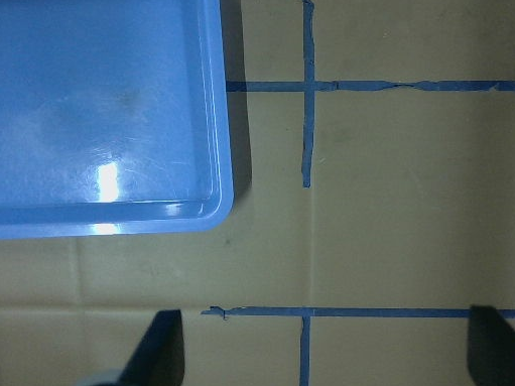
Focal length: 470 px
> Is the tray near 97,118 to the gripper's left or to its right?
left
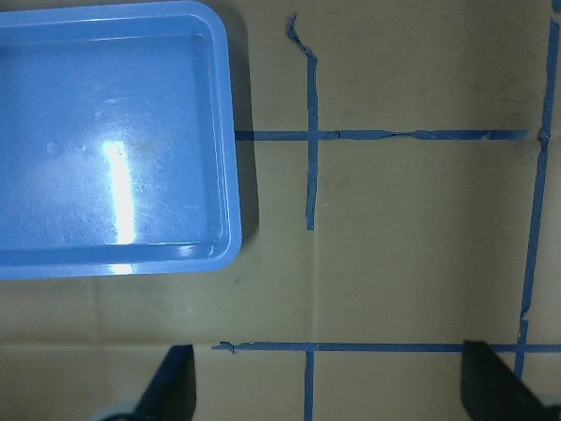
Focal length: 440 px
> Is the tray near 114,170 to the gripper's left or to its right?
left
